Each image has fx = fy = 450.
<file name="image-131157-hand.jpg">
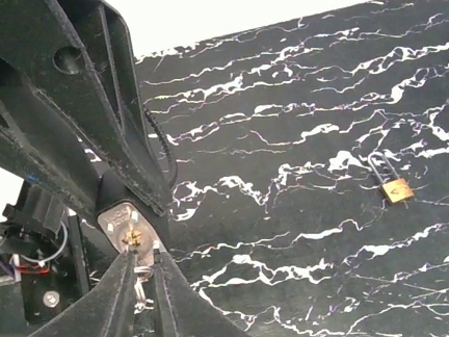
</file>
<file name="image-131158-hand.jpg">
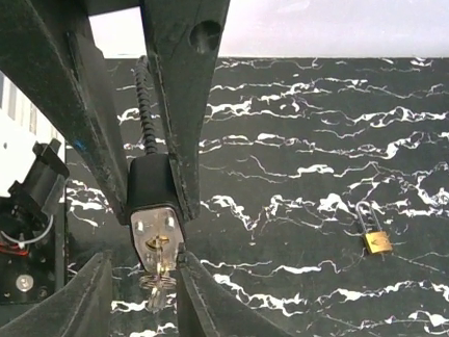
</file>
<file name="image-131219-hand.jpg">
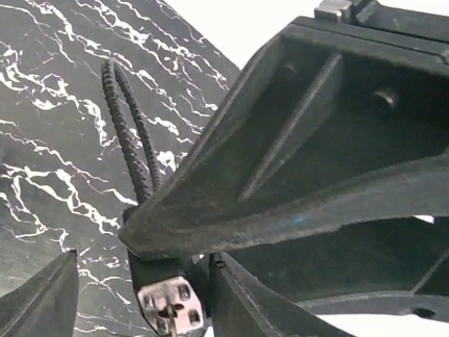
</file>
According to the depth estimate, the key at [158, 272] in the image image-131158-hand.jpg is 6.1 inches from the camera.
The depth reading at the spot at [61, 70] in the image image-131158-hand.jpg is 4.3 inches.
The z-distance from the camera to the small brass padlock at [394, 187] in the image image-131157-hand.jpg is 23.9 inches.
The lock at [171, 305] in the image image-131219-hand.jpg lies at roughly 5.1 inches from the camera.
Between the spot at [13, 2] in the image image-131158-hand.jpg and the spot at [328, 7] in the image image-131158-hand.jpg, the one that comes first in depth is the spot at [13, 2] in the image image-131158-hand.jpg.
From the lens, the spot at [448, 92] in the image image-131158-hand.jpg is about 31.4 inches away.
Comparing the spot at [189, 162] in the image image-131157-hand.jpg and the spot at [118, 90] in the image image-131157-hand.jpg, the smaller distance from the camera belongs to the spot at [118, 90] in the image image-131157-hand.jpg.
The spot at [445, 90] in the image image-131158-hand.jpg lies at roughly 31.4 inches from the camera.
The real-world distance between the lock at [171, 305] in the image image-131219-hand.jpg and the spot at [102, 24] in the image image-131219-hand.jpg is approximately 22.6 inches.
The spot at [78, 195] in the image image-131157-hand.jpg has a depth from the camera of 6.3 inches.
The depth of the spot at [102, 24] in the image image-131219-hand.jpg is 24.6 inches.
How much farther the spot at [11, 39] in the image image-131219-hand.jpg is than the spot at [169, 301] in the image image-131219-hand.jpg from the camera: 14.7 inches.
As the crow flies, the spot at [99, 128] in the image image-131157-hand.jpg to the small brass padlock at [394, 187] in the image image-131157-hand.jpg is 20.8 inches.
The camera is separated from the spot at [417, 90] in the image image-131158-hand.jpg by 30.9 inches.
